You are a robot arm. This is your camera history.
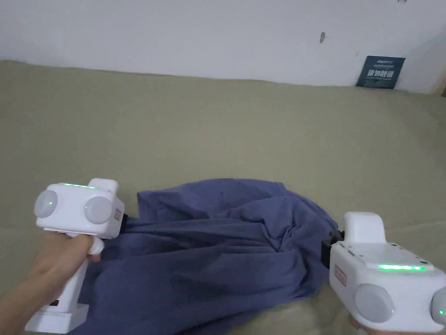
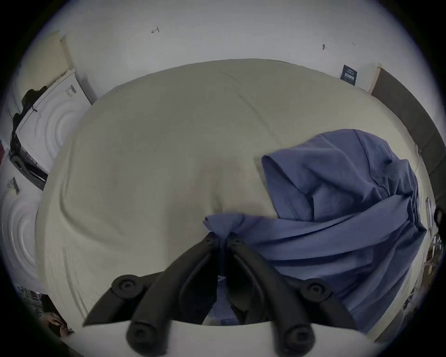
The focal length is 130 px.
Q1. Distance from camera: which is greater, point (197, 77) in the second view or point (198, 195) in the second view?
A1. point (197, 77) in the second view

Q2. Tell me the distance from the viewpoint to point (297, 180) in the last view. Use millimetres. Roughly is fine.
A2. 131 mm

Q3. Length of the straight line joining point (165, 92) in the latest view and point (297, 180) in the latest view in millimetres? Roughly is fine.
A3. 368 mm

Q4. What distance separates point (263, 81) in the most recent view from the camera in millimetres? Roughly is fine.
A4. 279 mm

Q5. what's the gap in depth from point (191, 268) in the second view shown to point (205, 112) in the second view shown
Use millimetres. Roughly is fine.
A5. 142 mm

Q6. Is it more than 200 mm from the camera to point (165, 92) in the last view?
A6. yes

